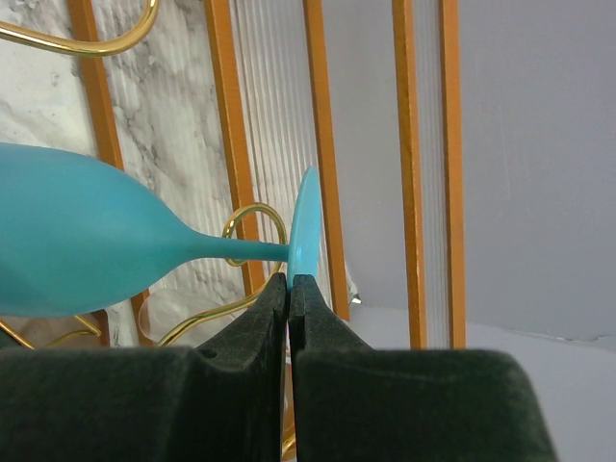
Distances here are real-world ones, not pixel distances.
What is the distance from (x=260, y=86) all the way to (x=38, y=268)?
1.446 ft

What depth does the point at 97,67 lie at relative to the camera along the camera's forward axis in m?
0.347

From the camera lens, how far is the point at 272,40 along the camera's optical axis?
1.626ft

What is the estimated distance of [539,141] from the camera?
431mm

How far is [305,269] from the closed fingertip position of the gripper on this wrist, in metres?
0.007

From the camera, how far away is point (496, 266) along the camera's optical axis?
22.18 inches

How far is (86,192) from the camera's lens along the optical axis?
0.150m

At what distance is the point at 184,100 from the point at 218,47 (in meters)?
0.174

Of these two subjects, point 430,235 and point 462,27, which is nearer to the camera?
point 430,235

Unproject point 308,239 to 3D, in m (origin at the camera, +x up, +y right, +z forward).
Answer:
(-0.003, -0.001, 0.156)

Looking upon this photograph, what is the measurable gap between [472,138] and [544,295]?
266 mm

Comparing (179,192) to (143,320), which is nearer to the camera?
(143,320)

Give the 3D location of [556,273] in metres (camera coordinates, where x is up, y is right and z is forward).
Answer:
(-0.057, 0.341, 0.518)

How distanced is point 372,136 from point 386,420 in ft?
1.766

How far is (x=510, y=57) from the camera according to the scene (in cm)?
39.7

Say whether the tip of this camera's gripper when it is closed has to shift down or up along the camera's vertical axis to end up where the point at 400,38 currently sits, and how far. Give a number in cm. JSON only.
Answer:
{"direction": "up", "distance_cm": 14.2}

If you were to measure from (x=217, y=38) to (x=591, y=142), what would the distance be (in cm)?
39.7

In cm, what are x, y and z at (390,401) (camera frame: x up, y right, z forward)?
(-1.4, 0.7, 3.1)

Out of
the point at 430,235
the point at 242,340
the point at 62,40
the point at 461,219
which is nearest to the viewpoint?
the point at 242,340

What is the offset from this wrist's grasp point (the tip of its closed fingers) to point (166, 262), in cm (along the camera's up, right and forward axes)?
(0.6, -5.5, 1.3)

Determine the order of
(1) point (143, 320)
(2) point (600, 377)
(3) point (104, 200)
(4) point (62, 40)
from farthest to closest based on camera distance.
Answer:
(2) point (600, 377), (1) point (143, 320), (3) point (104, 200), (4) point (62, 40)

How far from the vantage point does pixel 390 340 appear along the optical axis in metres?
0.695

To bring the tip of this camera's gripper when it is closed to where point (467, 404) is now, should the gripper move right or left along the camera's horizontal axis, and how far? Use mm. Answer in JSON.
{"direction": "right", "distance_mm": 20}

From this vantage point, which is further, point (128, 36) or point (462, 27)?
point (462, 27)

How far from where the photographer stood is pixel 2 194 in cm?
13.9

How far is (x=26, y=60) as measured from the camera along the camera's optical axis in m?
0.324

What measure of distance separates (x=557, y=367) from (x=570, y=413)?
0.070 m
